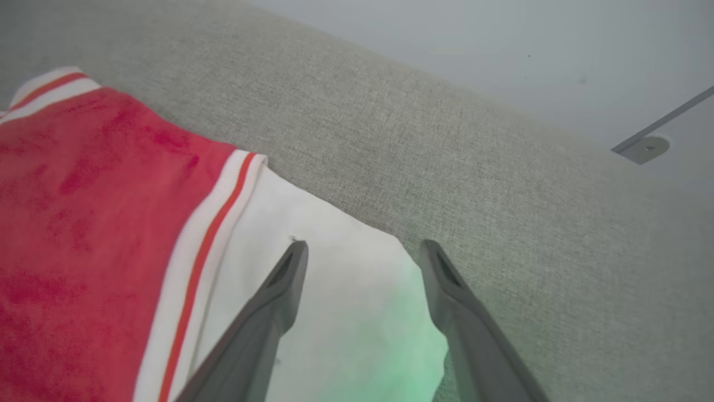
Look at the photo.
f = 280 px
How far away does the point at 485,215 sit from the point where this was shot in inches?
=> 6.1 in or so.
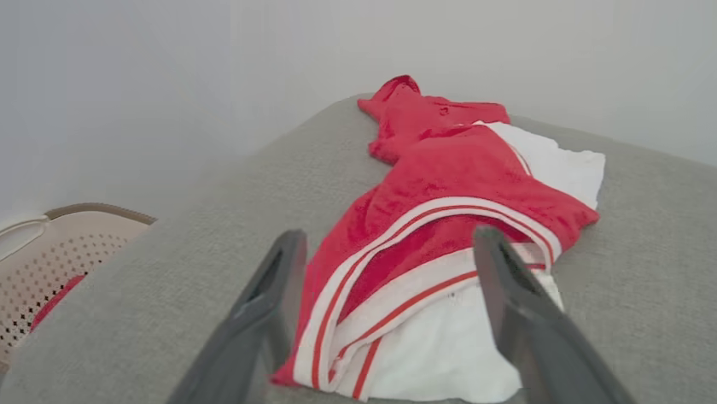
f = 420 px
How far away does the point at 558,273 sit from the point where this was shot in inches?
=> 10.6 in or so.
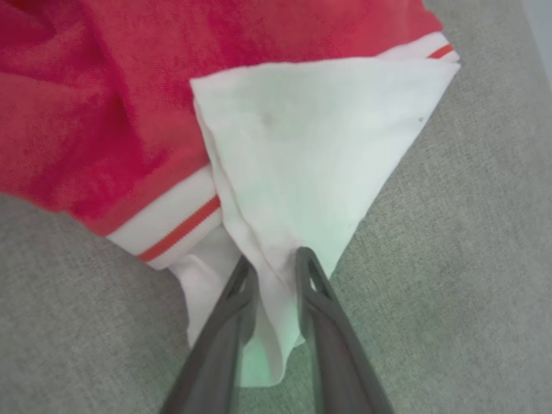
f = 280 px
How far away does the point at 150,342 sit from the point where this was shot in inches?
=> 3.9 in or so.
